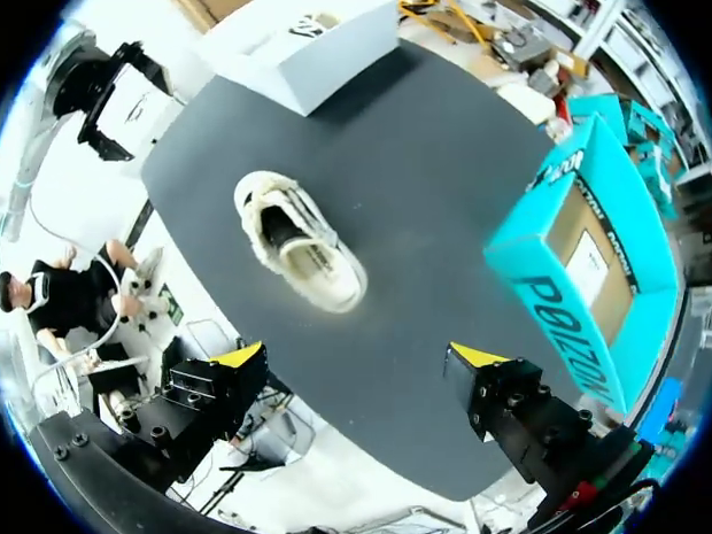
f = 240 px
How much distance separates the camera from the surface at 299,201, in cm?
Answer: Approx. 32.3 centimeters.
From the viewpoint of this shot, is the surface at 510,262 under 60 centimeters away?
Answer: Yes.
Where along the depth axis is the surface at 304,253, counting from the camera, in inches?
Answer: Approx. 13.4 inches.
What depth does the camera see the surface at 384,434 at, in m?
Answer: Approx. 0.338 meters.
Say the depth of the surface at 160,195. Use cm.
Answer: Approx. 42.0 centimeters.
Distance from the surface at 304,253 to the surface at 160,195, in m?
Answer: Approx. 0.429 meters.
